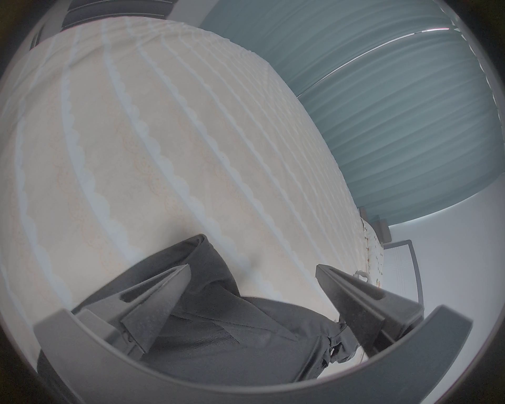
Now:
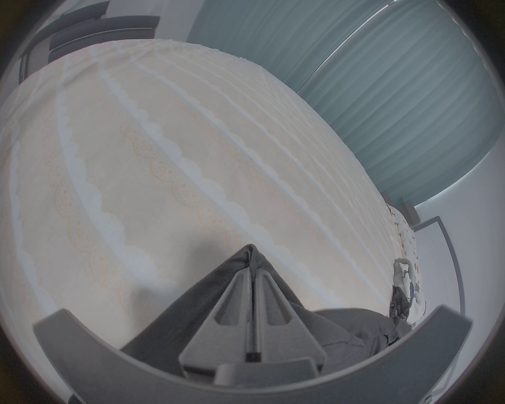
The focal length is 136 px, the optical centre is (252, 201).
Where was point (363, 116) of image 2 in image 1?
[355, 132]
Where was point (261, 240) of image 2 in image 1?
[211, 230]
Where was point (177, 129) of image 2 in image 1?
[161, 128]
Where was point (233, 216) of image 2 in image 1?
[192, 208]
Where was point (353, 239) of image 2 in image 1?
[306, 244]
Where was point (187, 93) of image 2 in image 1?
[178, 91]
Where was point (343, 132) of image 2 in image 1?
[333, 143]
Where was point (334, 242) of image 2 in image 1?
[283, 244]
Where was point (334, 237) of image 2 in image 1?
[284, 239]
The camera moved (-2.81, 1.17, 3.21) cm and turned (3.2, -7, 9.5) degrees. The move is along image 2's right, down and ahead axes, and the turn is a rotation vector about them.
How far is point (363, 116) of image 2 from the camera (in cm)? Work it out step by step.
In image 1: (355, 132)
Lens distortion: too large to triangulate
Estimated depth ~ 84.9 cm
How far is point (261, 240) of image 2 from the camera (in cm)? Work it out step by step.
In image 1: (211, 230)
Lens distortion: small
Without the rotation = (211, 230) rotated by (-3.2, 7, -9.5) degrees = (234, 242)
Disparity in x = 234 - 261 = -27 px
Pixels from centre = 234 - 252 = -18 px
Depth = (focal length * move right - pixels from centre * move ahead) / disparity = (136 * (-2.81) - (-18) * 3.21) / (-27) = (-382.16 - (-57.78)) / (-27) = -324.38 / (-27) = 12.0 cm
